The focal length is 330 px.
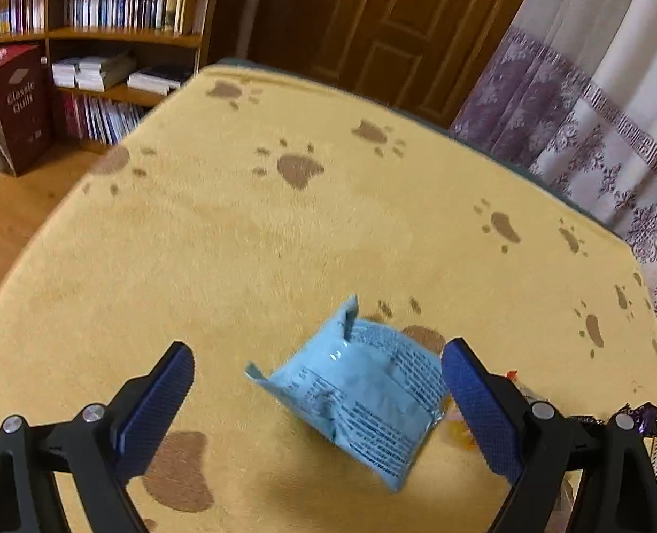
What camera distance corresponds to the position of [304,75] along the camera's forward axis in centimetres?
106.9

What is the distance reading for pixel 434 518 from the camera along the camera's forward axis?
143mm

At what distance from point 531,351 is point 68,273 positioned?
0.351m

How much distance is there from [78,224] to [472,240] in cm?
32.8

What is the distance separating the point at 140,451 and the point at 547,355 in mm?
298

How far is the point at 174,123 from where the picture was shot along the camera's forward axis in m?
0.264

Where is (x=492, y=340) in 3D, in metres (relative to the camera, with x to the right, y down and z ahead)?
(0.127, 0.058, 0.229)

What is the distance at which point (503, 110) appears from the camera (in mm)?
736

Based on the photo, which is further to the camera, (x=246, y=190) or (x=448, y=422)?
(x=246, y=190)

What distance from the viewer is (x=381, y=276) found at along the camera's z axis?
9.12 inches

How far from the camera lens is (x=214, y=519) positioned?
0.118m

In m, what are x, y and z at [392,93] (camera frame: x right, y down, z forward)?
(0.240, -0.632, 1.071)

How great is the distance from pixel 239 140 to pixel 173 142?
6.1 centimetres

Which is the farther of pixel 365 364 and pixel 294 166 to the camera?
pixel 294 166

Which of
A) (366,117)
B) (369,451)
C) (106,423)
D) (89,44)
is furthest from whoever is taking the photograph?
(89,44)

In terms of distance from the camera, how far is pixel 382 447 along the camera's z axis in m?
0.145

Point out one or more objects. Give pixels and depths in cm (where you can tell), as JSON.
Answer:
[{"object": "yellow paw-print cloth", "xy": [267, 230], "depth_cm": 22.5}, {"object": "bookshelf", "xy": [107, 6], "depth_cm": 70.0}, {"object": "light blue snack packet", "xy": [363, 396], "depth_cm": 14.3}, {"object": "dark red box", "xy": [8, 108]}]

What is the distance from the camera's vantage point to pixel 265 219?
231 millimetres
